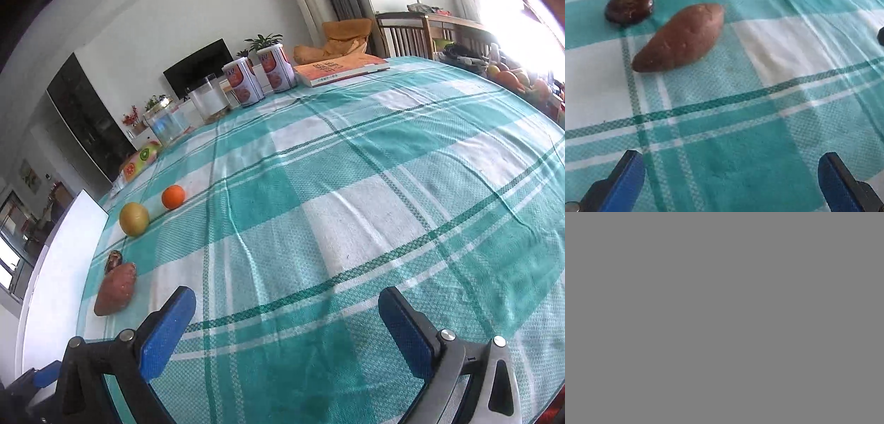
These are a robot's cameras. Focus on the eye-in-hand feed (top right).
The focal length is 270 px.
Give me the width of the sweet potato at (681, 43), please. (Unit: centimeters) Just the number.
3.6
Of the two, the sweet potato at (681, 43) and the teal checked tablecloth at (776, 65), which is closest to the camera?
sweet potato
